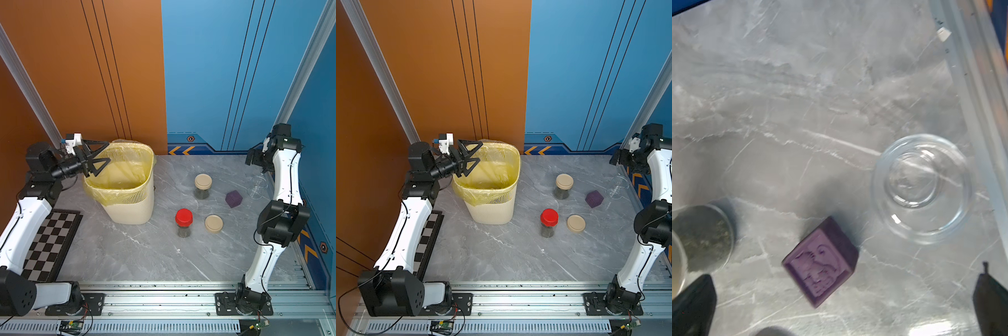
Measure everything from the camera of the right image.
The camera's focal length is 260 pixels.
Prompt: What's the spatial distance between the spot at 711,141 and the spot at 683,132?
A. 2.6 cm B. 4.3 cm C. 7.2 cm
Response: B.

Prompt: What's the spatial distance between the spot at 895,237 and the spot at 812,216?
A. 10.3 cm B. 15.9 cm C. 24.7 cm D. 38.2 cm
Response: A.

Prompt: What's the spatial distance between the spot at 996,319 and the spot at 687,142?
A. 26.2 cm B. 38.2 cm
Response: B.

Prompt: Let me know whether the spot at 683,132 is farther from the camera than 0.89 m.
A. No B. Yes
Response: A.

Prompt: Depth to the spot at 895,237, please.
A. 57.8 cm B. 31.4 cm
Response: B.

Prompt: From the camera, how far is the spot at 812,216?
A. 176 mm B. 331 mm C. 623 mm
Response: B.

